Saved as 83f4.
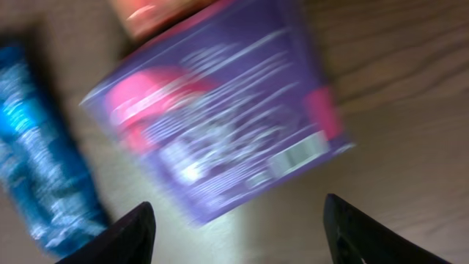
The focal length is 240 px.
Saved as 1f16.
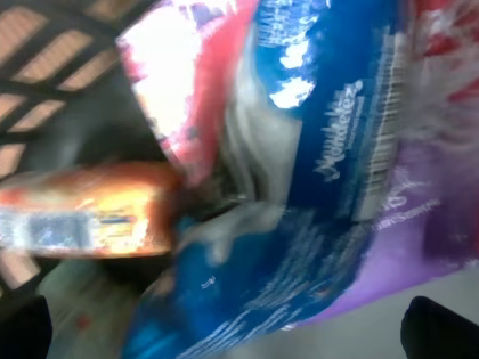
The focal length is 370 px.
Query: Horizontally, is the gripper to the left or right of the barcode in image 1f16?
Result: Left
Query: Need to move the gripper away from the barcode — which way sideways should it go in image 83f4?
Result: Left
